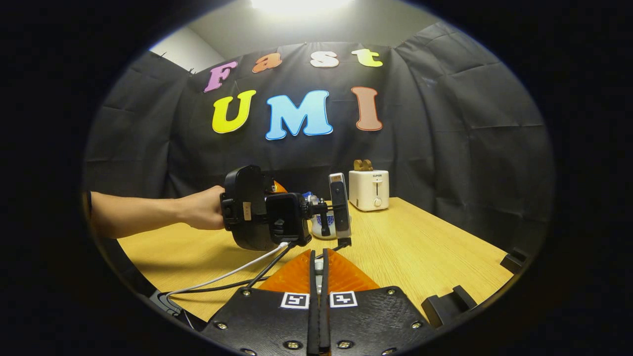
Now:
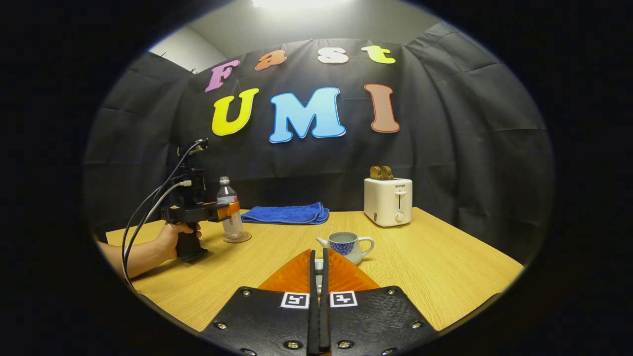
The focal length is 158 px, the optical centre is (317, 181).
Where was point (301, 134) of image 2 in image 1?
[294, 132]
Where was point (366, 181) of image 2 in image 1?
[350, 172]
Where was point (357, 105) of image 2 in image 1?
[344, 106]
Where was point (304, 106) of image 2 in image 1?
[297, 107]
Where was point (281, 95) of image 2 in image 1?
[276, 97]
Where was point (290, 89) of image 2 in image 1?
[284, 91]
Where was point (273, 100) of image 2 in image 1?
[269, 101]
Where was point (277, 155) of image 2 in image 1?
[272, 151]
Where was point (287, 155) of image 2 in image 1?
[281, 151]
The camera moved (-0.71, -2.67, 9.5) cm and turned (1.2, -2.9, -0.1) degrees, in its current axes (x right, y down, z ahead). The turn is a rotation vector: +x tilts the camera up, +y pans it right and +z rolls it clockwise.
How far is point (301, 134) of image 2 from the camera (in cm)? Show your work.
Match in image 1: (294, 132)
Lens distortion: too large to triangulate
Depth by eye ≈ 67.6 cm
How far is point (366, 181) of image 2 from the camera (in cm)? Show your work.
Match in image 1: (350, 172)
Lens distortion: small
Corrected for the turn = (350, 172) rotated by (-1.2, 2.9, 0.1) degrees = (358, 175)
Disparity in x = 358 - 366 = -8 px, too small to triangulate
Depth by eye ≈ 59.3 cm
